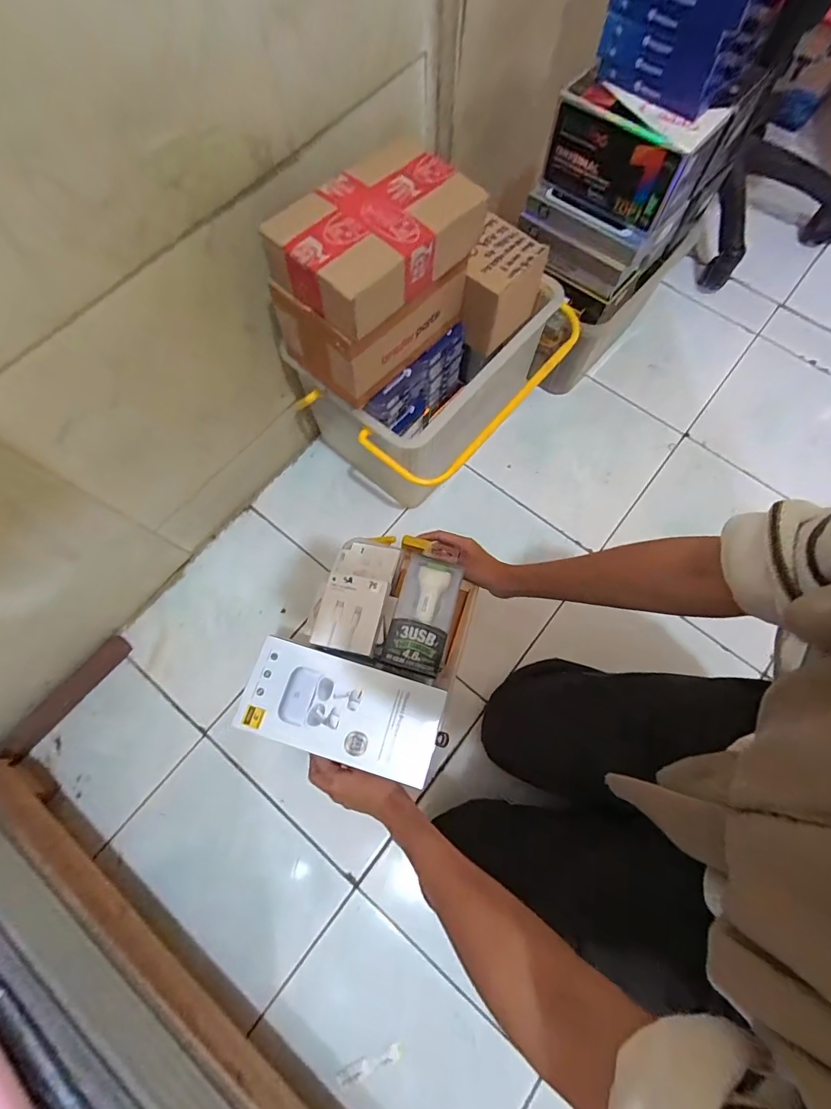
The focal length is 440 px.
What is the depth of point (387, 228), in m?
0.420
